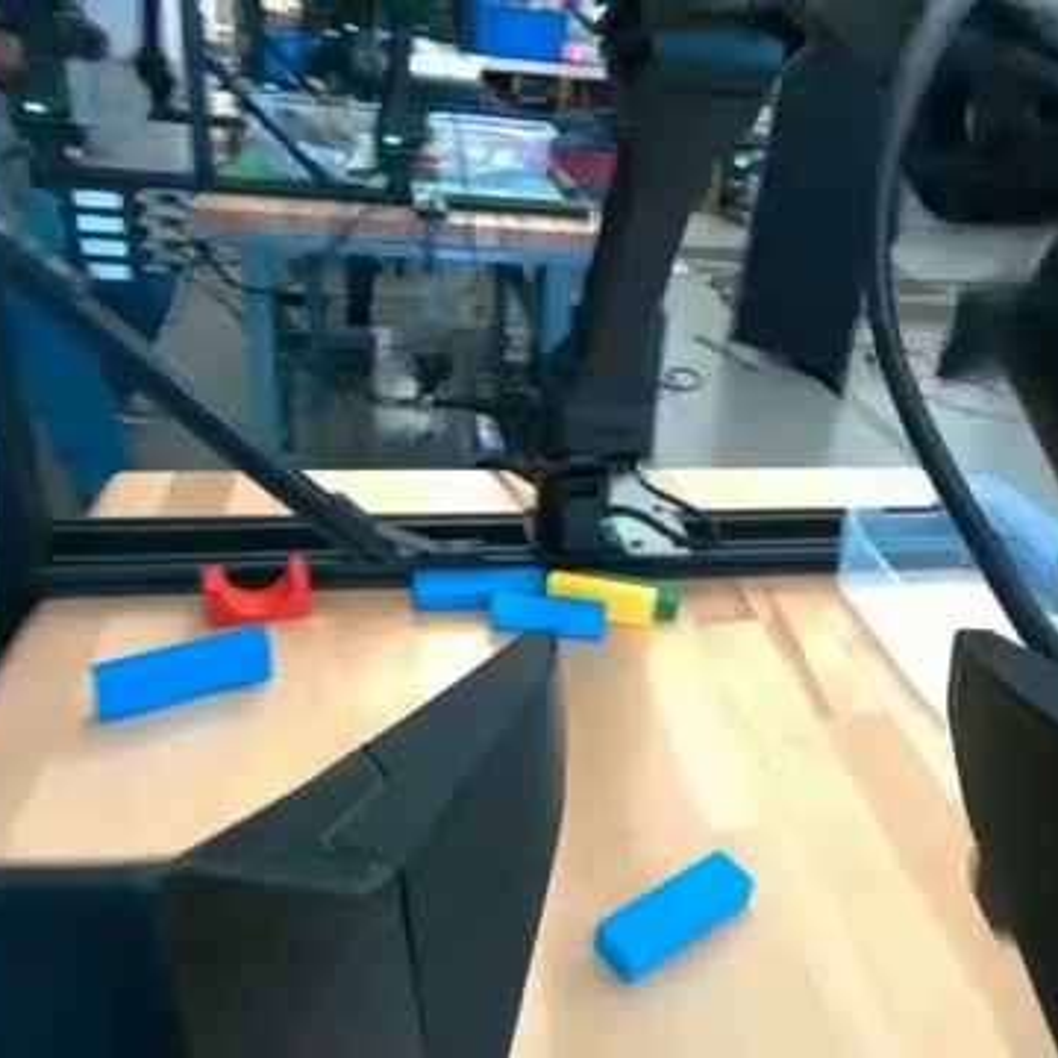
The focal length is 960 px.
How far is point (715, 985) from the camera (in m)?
0.41
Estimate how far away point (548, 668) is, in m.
0.09
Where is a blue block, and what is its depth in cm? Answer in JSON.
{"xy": [653, 927], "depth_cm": 42.0}
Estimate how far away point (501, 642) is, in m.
0.62
